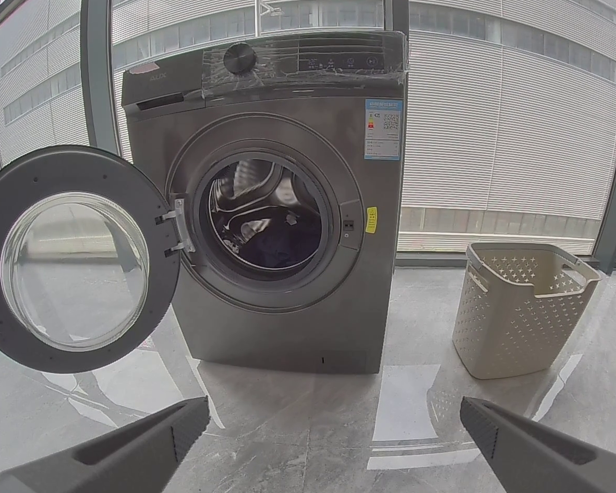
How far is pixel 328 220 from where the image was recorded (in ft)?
1.836

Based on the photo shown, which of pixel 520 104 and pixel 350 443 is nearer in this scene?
pixel 350 443

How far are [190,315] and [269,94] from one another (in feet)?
1.975

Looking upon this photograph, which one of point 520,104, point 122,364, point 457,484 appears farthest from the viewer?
point 520,104

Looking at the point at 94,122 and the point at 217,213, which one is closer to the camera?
the point at 217,213

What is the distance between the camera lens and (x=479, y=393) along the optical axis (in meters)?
0.619

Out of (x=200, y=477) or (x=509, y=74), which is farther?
(x=509, y=74)

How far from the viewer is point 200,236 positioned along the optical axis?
622 millimetres

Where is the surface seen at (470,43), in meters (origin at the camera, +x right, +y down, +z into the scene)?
(0.677, -0.891, 0.887)

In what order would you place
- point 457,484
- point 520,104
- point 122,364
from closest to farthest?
point 457,484 → point 122,364 → point 520,104

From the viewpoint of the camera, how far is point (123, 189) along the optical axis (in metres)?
0.475

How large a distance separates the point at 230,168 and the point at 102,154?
0.842 feet

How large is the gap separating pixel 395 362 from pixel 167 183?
31.70 inches

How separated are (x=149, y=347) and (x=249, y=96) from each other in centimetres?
89.6

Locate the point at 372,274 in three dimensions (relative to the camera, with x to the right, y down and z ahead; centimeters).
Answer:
(14.2, 6.2, 58.9)

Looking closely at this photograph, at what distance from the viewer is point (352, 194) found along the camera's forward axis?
529 millimetres

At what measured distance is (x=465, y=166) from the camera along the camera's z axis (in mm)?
1137

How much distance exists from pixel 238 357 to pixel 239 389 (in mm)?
97

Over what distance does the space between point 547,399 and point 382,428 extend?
1.702ft

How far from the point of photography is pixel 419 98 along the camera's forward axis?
1.032 metres

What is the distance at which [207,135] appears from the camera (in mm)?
519

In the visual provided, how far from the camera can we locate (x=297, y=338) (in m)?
0.701

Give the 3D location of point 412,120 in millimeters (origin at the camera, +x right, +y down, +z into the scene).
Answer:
(452, -563, 1083)
